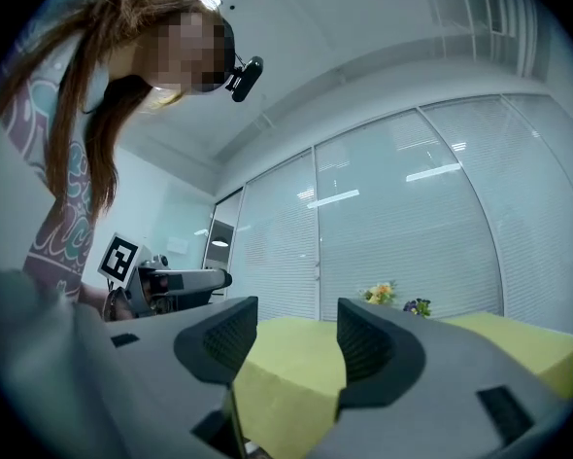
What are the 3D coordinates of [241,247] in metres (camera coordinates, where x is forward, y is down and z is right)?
(1.596, 0.202, -0.506)

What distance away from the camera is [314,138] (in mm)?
1449

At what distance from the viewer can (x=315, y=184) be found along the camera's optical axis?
1237 millimetres

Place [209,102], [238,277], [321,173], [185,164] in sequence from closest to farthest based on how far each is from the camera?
[321,173] < [238,277] < [209,102] < [185,164]

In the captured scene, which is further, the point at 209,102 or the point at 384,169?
the point at 209,102

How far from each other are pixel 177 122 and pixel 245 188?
6.491 ft

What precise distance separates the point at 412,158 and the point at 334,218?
723mm

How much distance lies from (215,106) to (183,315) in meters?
2.94

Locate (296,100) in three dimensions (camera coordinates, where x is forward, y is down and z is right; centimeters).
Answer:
(182.5, -200.3, 14.0)

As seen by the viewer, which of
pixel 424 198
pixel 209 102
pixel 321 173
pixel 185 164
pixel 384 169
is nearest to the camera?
pixel 424 198

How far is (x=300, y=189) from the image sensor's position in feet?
4.38

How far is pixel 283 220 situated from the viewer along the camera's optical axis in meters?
1.33

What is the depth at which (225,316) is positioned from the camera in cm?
7.5

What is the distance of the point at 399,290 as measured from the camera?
0.62 metres

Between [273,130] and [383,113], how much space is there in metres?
1.70

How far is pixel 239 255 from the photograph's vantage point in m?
1.57

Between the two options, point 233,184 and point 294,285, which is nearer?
point 294,285

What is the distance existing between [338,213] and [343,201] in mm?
97

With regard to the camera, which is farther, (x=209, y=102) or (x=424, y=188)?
(x=209, y=102)

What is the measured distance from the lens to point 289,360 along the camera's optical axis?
344 mm

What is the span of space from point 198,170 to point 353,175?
268.9cm

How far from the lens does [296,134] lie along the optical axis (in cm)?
168.6

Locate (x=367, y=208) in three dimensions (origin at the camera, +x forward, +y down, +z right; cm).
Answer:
(88.1, -13.8, 53.6)
